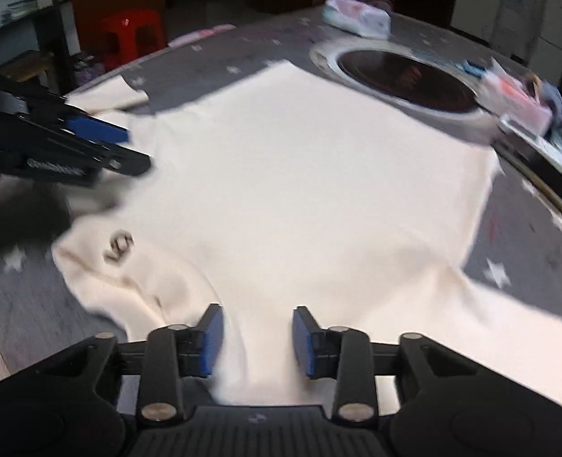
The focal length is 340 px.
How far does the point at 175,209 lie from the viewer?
217mm

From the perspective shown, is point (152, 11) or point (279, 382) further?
point (152, 11)

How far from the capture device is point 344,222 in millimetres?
223

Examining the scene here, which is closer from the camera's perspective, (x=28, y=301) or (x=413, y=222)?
(x=28, y=301)

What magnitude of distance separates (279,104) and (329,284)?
0.701 feet

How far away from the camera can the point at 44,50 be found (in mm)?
1186

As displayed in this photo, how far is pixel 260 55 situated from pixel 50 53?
1.387m

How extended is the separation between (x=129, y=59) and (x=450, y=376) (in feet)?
6.522

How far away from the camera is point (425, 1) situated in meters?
3.372

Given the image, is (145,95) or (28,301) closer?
(28,301)

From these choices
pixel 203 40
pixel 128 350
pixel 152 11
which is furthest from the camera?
pixel 152 11

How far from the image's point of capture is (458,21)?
3393mm

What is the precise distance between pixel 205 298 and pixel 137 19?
196.1 cm

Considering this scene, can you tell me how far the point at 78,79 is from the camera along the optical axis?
132.9 cm

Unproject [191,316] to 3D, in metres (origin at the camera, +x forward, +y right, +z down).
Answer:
(0.145, -0.040, 0.040)

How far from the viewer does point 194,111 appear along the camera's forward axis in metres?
0.304

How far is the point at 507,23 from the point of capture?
9.699 ft

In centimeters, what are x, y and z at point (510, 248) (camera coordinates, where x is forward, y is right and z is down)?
(22.8, 18.9, 1.5)

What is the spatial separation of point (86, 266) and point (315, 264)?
13.1 cm

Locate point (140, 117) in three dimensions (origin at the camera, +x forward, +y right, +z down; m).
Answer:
(0.299, -0.137, -0.111)

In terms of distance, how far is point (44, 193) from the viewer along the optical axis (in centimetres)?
23.0

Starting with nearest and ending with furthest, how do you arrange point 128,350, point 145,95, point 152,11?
point 128,350, point 145,95, point 152,11

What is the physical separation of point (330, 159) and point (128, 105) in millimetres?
223
